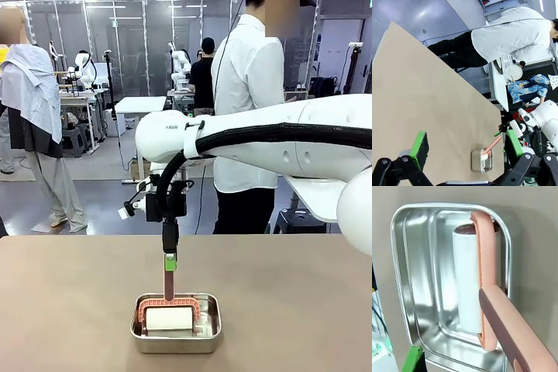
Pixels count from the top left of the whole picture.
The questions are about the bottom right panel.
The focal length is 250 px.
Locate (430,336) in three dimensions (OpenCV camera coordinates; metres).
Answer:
(-0.045, 0.073, 0.309)

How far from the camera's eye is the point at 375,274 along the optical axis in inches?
14.77

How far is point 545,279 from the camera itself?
234 mm

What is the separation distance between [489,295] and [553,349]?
0.419 feet

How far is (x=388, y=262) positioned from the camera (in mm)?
348

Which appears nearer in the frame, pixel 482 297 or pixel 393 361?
pixel 482 297

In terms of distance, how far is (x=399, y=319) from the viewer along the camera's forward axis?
383mm

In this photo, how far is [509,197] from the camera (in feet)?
0.737

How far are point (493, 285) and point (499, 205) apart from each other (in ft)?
0.283

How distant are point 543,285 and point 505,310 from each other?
0.095 meters

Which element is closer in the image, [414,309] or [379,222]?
[414,309]

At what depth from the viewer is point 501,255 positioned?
20.3cm

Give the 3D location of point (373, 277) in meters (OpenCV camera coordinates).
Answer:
(-0.237, -0.005, 0.606)

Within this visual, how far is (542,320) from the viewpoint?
25.1 cm

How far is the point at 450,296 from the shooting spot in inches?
12.11

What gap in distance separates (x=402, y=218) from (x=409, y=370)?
16.8 centimetres

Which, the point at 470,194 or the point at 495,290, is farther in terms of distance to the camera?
the point at 470,194
